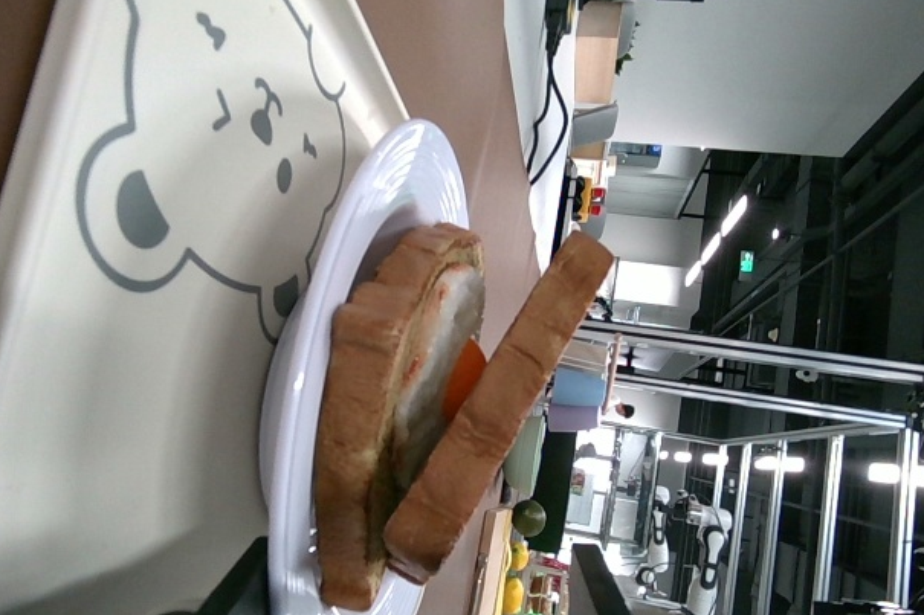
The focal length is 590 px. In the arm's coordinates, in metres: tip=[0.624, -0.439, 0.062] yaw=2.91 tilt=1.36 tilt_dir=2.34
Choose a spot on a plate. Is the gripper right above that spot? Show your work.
Plate: pixel (407, 185)
Where the gripper would land: (216, 537)
Offset right in the picture ≈ 0.097 m
Offset up in the picture ≈ 0.075 m
Picture right, in the arm's axes = (cos(yaw), sin(yaw)) = (cos(2.91), sin(2.91)) = (-0.973, 0.230)
Picture up, in the arm's axes = (-sin(yaw), cos(yaw)) = (-0.230, -0.973)
Move = offset right × picture right + offset up × picture up = 0.097 × (-0.973, 0.230) + 0.075 × (-0.230, -0.973) = (-0.112, -0.051) m
Goal = tip + move = (0.624, -0.439) + (-0.112, -0.051) = (0.512, -0.490) m
Length of the move = √((-0.112)² + (-0.051)²) = 0.123 m
Lined up (within 0.02 m)? 0.123 ≥ 0.02, so no
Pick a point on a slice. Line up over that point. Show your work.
Slice: pixel (426, 524)
Where the gripper would land: (216, 537)
Offset right in the picture ≈ 0.011 m
Offset up in the picture ≈ 0.011 m
Picture right, in the arm's axes = (cos(yaw), sin(yaw)) = (cos(2.91), sin(2.91)) = (-0.973, 0.230)
Picture up, in the arm's axes = (-sin(yaw), cos(yaw)) = (-0.230, -0.973)
Move = offset right × picture right + offset up × picture up = 0.011 × (-0.973, 0.230) + 0.011 × (-0.230, -0.973) = (-0.013, -0.008) m
Goal = tip + move = (0.624, -0.439) + (-0.013, -0.008) = (0.611, -0.447) m
Length of the move = √((-0.013)² + (-0.008)²) = 0.015 m
Lined up before moving (within 0.02 m)? 0.015 < 0.02, so yes
